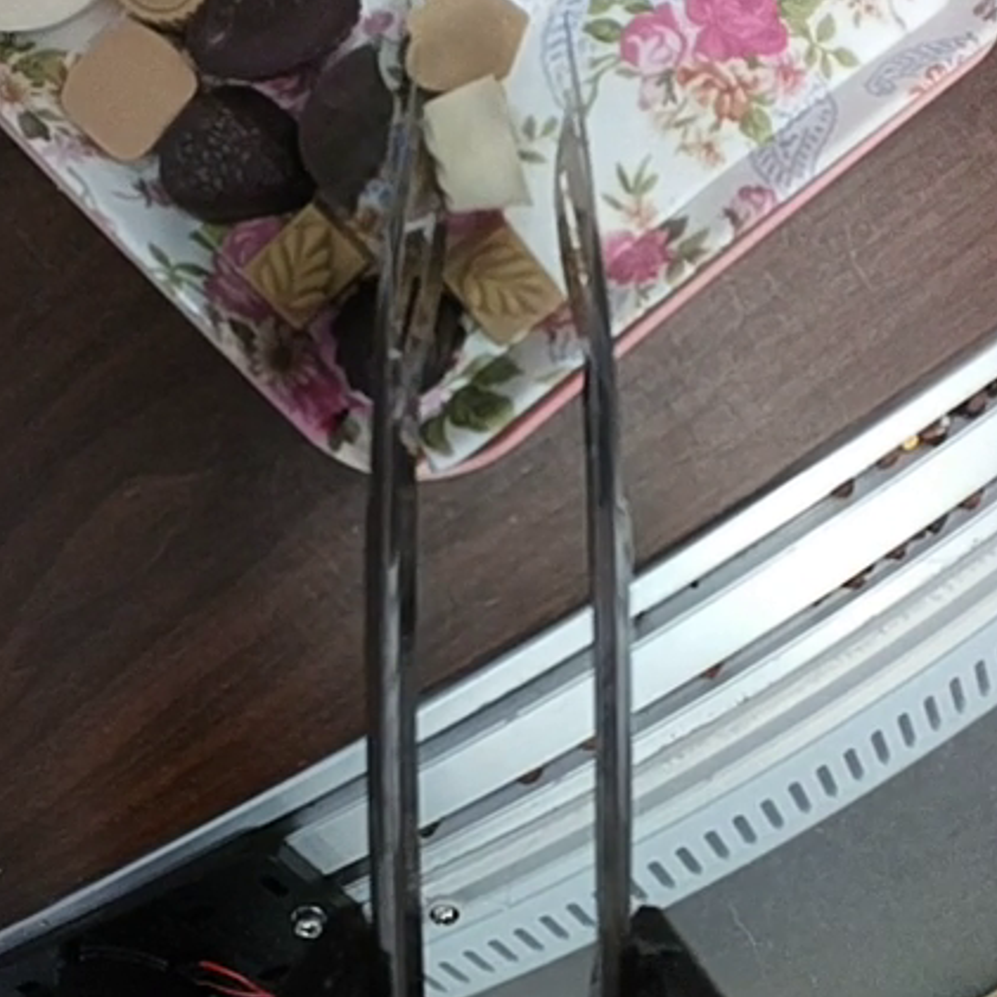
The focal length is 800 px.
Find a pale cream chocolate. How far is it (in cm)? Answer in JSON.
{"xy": [129, 86], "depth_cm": 13.9}
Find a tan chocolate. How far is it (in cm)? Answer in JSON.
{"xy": [313, 259], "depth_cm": 15.3}
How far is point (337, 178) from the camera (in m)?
0.150
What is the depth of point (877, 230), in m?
0.180
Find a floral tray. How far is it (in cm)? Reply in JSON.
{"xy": [749, 62], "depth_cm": 15.6}
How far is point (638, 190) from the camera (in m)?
0.168
